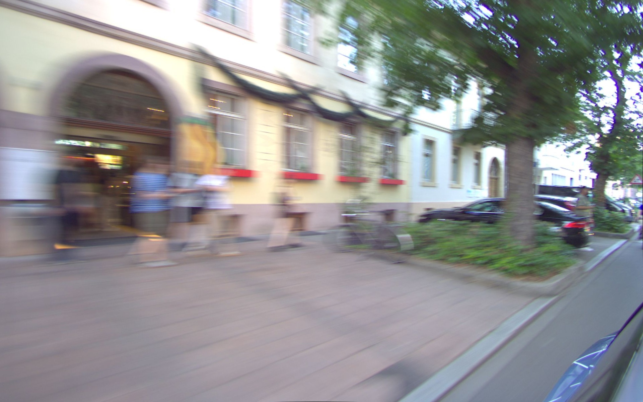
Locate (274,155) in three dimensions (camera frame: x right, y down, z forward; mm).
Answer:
(-1241, -1140, 9564)

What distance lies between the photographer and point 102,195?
972 centimetres

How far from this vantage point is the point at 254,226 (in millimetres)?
9140

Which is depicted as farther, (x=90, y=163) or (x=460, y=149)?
(x=460, y=149)

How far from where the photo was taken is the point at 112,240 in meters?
7.53

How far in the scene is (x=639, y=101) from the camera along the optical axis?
1417 cm

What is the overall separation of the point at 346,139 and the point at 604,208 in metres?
11.2

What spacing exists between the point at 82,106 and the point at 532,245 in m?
11.1

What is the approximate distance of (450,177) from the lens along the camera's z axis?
16886mm

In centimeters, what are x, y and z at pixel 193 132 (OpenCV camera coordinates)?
(-295, -148, 792)

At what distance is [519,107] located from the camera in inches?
239

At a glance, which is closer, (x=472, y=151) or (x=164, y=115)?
(x=164, y=115)

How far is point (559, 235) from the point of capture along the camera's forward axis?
22.5 ft

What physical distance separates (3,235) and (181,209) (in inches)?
112

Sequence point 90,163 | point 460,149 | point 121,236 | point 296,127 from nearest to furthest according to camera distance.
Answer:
point 121,236
point 296,127
point 90,163
point 460,149

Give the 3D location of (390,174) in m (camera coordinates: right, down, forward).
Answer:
(2.97, -0.88, 13.43)

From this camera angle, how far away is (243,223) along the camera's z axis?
8.92 m

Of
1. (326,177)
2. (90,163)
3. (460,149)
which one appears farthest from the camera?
(460,149)

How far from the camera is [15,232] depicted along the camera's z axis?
19.1 ft

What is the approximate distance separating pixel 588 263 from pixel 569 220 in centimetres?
111

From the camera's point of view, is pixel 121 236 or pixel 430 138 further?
pixel 430 138

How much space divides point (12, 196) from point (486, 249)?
28.0 feet

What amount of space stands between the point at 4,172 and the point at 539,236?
9.86m
